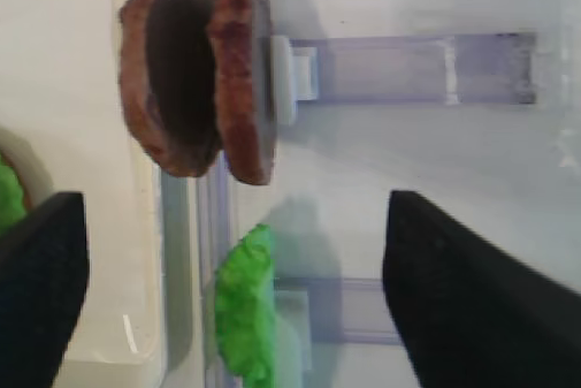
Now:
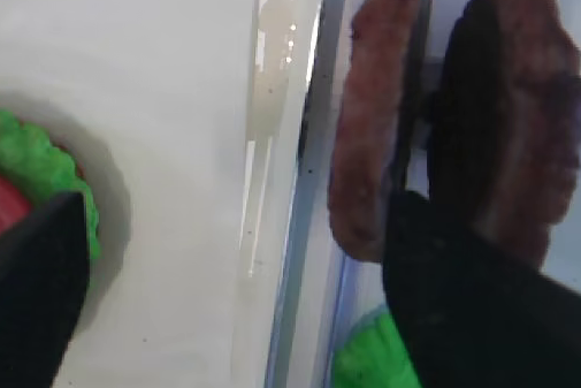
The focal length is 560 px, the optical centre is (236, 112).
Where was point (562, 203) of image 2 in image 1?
[247, 102]
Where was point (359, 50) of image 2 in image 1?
[123, 29]
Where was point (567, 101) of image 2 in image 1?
[236, 39]
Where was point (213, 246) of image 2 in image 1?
[116, 205]
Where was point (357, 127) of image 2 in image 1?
[126, 77]
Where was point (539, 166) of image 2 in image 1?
[228, 81]
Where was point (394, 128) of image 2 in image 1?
[145, 73]
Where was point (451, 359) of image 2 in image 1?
on the gripper
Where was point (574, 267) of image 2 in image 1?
[377, 176]
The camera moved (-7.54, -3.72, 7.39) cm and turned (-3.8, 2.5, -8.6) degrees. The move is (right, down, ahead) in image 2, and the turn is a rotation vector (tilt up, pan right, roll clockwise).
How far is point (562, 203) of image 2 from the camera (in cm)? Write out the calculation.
Match in image 1: (247, 102)
Lens distortion: small
With the camera's turn undone = (247, 102) rotated by (3.8, -2.5, 8.6) degrees = (227, 65)
Disparity in x = 227 - 562 = -335 px
Pixels from centre = 227 - 236 = -9 px
Depth = (focal length × move right - pixels from centre × move ahead) / disparity = (560 × (-7.54) - (-9) × 7.39) / (-335) = (-4222.4 - (-66.51)) / (-335) = -4155.89 / (-335) = 12.4 cm
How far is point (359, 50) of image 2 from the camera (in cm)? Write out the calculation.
Match in image 1: (123, 29)
Lens distortion: small
With the camera's turn undone = (123, 29) rotated by (3.8, -2.5, 8.6) degrees = (113, -29)
Disparity in x = 113 - 359 = -246 px
Pixels from centre = 113 - 236 = -123 px
Depth = (focal length × move right - pixels from centre × move ahead) / disparity = (560 × (-7.54) - (-123) × 7.39) / (-246) = (-4222.4 - (-908.97)) / (-246) = -3313.43 / (-246) = 13.5 cm
